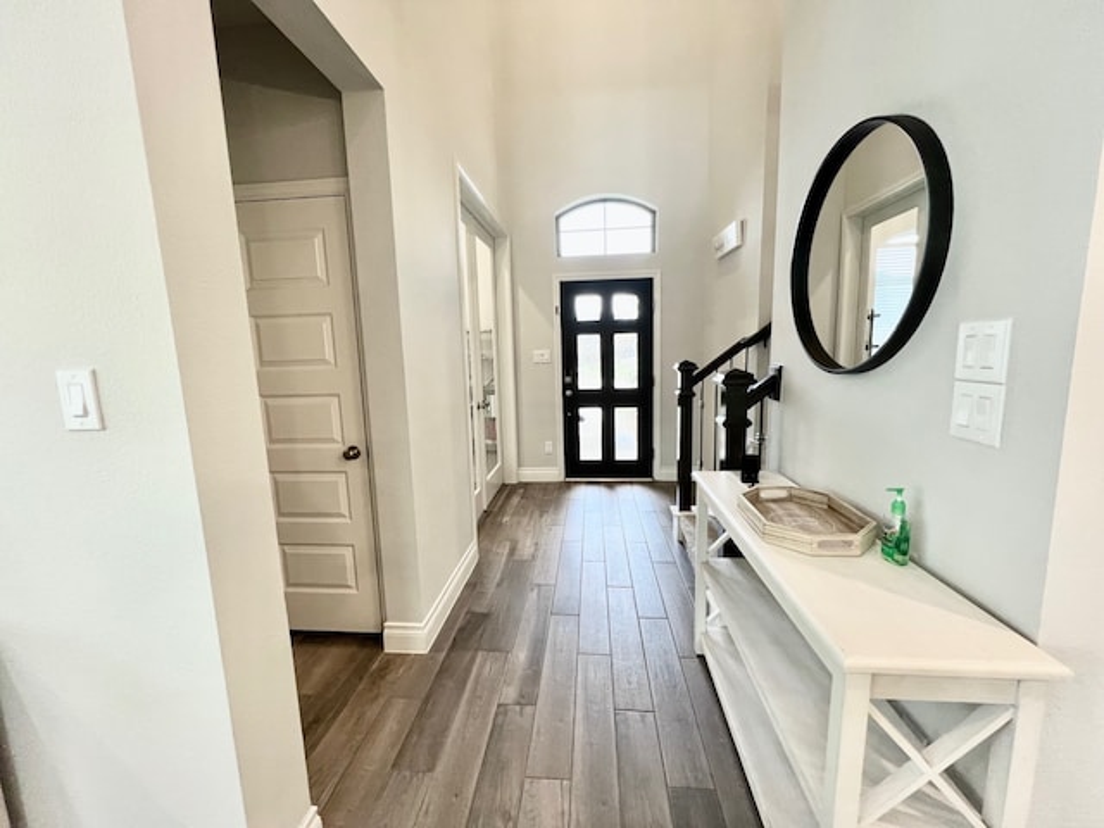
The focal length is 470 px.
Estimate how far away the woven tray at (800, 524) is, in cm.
125.4
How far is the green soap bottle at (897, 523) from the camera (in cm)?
107.8
